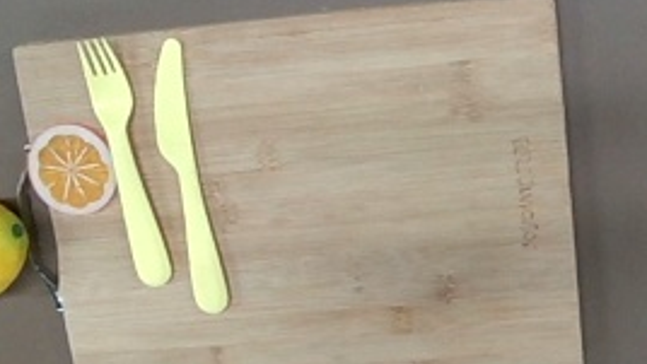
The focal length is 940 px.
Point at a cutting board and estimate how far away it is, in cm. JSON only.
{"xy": [315, 191], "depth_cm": 57.6}
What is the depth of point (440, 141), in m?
0.563
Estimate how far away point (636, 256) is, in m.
0.577
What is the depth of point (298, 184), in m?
0.576
